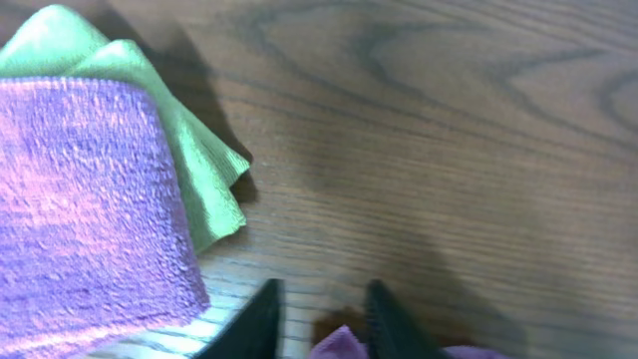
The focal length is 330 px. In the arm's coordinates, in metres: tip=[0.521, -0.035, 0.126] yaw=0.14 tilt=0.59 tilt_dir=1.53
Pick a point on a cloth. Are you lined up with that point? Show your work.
Cloth: pixel (101, 279)
Where the gripper would land: (296, 250)
Error right in the image ≈ -0.092 m
Error up in the image ≈ -0.007 m
Image right, in the arm's axes = (cos(yaw), sin(yaw)) = (cos(0.14), sin(0.14)) = (0.990, 0.140)
Image up, in the arm's axes = (-sin(yaw), cos(yaw)) = (-0.140, 0.990)
Move = error right · image right + error up · image up = -0.092 · (0.990, 0.140) + (-0.007) · (-0.140, 0.990) = (-0.090, -0.020) m
New position = tip + move = (0.521, -0.035) + (-0.090, -0.020) = (0.431, -0.055) m
Distance to move = √((-0.090)² + (-0.020)²) = 0.092 m
Lined up (within 0.02 m)? 0.092 ≥ 0.02, so no
